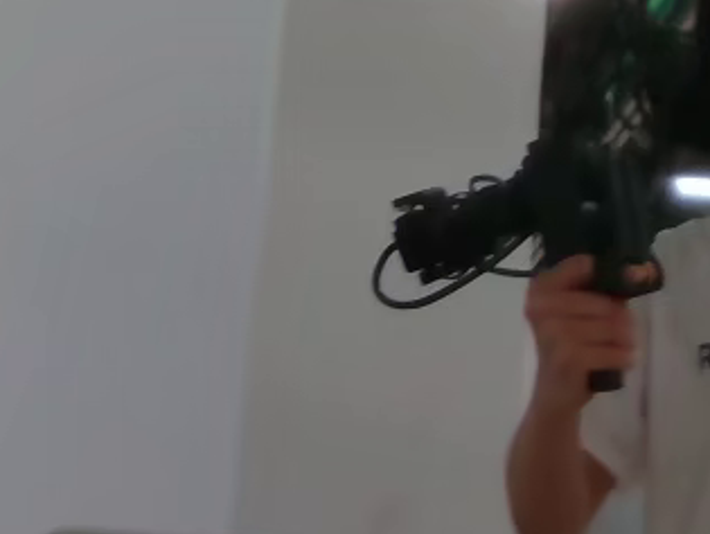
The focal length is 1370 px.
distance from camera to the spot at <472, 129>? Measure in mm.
I'd say 2066 millimetres.

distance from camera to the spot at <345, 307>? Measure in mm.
I'd say 1968 millimetres.

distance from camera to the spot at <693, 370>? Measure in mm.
I'd say 1171 millimetres.

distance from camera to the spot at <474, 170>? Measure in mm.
I'd say 2047 millimetres.

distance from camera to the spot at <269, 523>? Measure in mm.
I'd say 1857 millimetres.

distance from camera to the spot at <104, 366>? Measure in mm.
I'd say 868 millimetres.

